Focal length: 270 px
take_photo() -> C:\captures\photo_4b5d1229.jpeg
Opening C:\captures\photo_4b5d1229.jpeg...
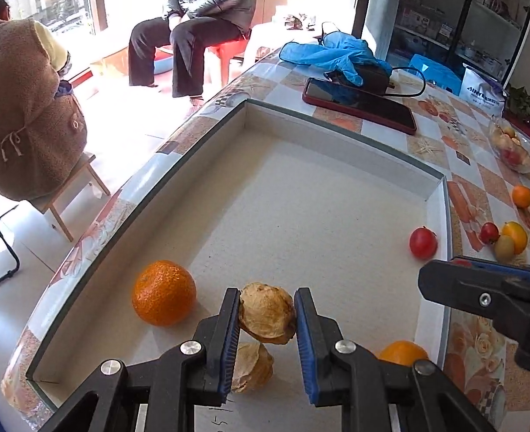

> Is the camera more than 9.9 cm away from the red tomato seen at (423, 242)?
yes
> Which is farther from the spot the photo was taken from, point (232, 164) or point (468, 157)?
point (468, 157)
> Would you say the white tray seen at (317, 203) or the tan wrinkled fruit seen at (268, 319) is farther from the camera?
the white tray
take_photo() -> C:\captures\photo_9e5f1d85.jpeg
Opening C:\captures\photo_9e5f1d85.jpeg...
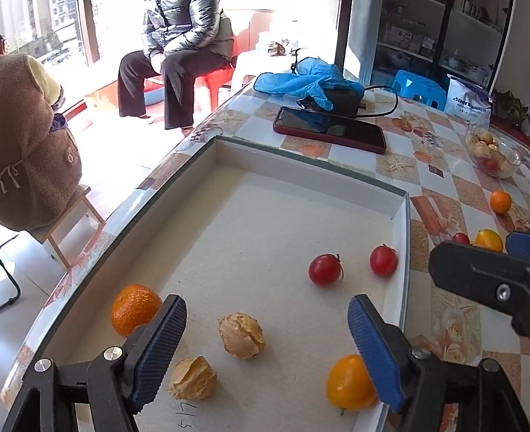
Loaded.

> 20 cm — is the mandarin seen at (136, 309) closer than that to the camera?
yes
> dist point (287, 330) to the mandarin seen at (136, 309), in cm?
about 10.1 cm
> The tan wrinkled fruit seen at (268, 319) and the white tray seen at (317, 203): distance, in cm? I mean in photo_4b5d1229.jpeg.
about 13.4 cm
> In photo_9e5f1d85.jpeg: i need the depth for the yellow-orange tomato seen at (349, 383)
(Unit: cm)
about 12.2 cm
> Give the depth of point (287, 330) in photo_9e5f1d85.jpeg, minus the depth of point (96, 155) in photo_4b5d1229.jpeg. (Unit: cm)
-89.1 cm
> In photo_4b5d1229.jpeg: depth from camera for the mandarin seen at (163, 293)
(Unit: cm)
about 12.6 cm
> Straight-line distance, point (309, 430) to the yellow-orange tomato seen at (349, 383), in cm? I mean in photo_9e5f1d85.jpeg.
about 4.4 cm
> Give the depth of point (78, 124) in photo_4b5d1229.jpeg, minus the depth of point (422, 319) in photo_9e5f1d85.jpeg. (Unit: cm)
45.5 cm
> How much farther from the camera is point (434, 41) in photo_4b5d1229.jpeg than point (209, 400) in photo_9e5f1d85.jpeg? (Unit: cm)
108.0 cm
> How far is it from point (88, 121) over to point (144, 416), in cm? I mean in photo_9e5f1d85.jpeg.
about 196.4 cm
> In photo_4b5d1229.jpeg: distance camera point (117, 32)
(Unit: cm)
about 113.3 cm
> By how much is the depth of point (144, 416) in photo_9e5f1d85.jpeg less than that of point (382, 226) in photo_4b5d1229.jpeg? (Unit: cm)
8.5 cm
